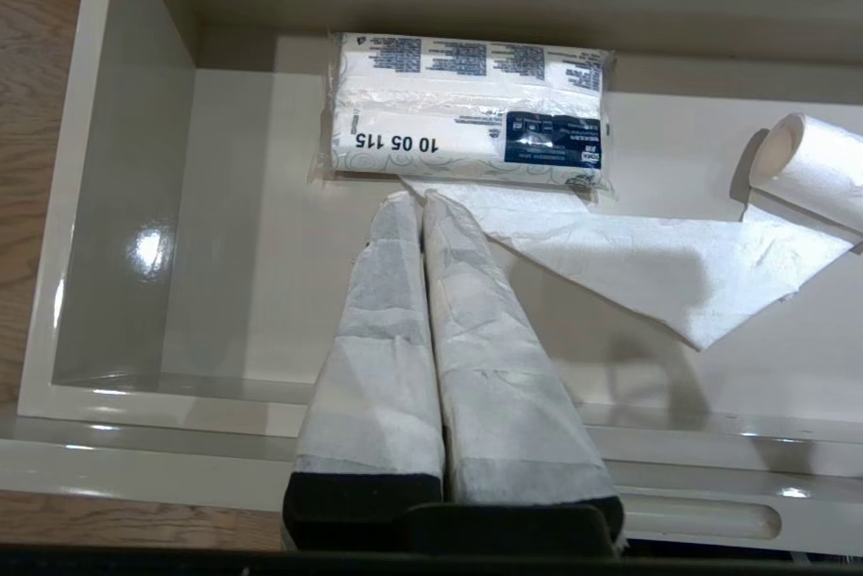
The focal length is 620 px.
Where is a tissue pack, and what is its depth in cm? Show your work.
Location: (470, 110)
Endpoints: (329, 100), (606, 121)
Span in pixels = sqrt((606 - 329)^2 + (121 - 100)^2) = 278 px
Actual span ≈ 19.8 cm
Depth = focal length * actual span / span in pixels = 620 * 19.8 / 278 = 44.2 cm
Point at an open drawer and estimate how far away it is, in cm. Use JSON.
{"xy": [126, 209], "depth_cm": 37.3}
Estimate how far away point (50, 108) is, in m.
0.88
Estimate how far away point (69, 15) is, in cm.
90.3
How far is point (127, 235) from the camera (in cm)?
37.5
